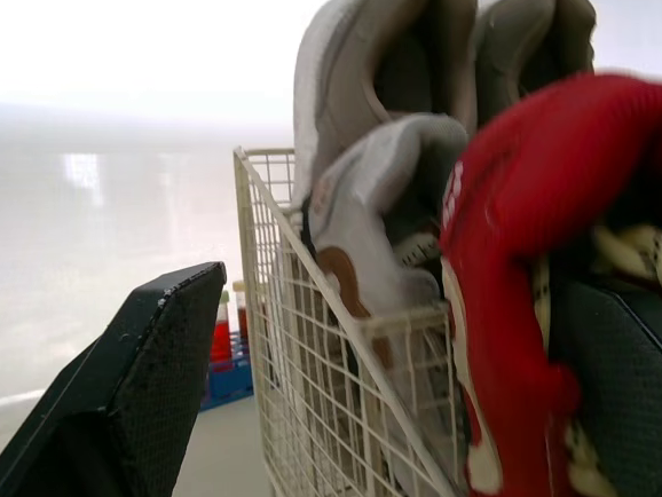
The spot at column 575, row 117 from the spot at column 586, row 371, distance? Measure in centimeters. Use a full sentence.
Answer:
Taking depth into account, the spot at column 575, row 117 and the spot at column 586, row 371 are 4.4 cm apart.
Give me the range from the camera to the spot at column 575, row 117. Measure in centimeters. Use a full sentence.
Answer:
The distance between the lens and the spot at column 575, row 117 is 7.7 cm.
The spot at column 521, row 220 is how far from the camera? Measure in centimeters. Use a full sentence.
Answer:
The depth of the spot at column 521, row 220 is 7.8 cm.
From the viewpoint of this shot, is the spot at column 586, row 371 under 16 cm away?
Answer:
yep
Give me the depth of the spot at column 556, row 404. Measure in centimeters. Use a full sentence.
Answer:
The camera is separated from the spot at column 556, row 404 by 7.7 cm.
If I drew a straight line from the spot at column 346, row 101 to the spot at column 521, row 220, how long would it be? Measure in centimeters. Use a full sentence.
Answer:
The actual distance between the spot at column 346, row 101 and the spot at column 521, row 220 is close to 14.7 cm.
Which one is more distant from the lens: the spot at column 348, row 45 or the spot at column 493, row 318? Use a full sentence.
Answer:
Seen from the camera, of the spot at column 348, row 45 and the spot at column 493, row 318 the further one is the spot at column 348, row 45.
Looking at this photo, what's the depth of the spot at column 346, row 101? Measure in centimeters. Use a full sentence.
Answer:
Seen from the camera, the spot at column 346, row 101 lies at a depth of 20.8 cm.
